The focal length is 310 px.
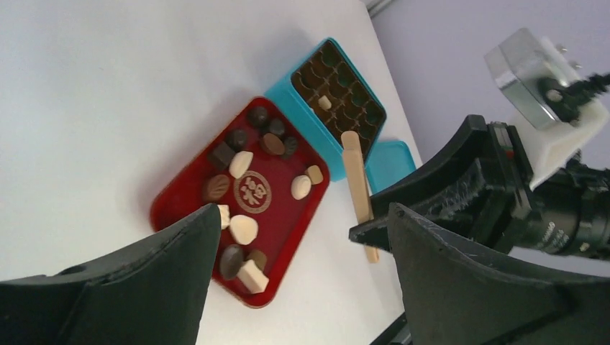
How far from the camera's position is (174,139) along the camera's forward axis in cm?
33.9

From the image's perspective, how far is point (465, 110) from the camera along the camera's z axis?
28.71 inches

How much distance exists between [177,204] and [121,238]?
0.060 m

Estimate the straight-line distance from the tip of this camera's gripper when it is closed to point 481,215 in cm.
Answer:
11.3

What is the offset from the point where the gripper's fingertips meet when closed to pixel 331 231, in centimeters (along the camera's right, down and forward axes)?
(4.1, 7.0, 32.2)

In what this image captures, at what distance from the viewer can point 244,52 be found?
453 mm

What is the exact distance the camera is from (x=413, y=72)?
800 mm

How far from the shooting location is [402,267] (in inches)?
4.97

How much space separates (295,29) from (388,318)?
0.520 meters

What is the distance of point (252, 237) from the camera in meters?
0.348

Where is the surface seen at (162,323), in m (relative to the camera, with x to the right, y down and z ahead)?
(-0.042, 0.043, 0.089)

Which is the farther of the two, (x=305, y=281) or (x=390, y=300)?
(x=390, y=300)

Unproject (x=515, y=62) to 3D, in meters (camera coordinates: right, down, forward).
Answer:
(0.104, -0.055, 0.152)

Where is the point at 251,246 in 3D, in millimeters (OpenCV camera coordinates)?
(-65, 86, 364)

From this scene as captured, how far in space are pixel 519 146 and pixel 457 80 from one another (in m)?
0.625

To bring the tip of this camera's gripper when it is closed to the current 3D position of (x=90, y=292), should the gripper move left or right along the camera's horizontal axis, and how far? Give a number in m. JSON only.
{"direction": "left", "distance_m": 0.040}

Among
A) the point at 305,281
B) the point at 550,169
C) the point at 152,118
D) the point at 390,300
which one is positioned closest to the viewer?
the point at 550,169

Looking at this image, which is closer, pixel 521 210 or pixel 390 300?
pixel 521 210

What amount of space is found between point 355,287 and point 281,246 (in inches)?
6.00

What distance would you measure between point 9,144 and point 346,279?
410 mm

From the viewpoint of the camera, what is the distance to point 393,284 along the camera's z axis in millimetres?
537

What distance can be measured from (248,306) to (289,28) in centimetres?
45.5

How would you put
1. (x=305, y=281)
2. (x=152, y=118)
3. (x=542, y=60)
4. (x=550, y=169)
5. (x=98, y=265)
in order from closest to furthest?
(x=98, y=265) < (x=542, y=60) < (x=550, y=169) < (x=152, y=118) < (x=305, y=281)

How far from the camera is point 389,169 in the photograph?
63.9cm

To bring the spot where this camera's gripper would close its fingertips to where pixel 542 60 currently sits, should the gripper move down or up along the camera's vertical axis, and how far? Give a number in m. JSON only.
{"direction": "up", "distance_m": 0.071}

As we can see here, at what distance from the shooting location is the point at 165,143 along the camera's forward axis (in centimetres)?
33.1

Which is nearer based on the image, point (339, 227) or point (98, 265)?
point (98, 265)
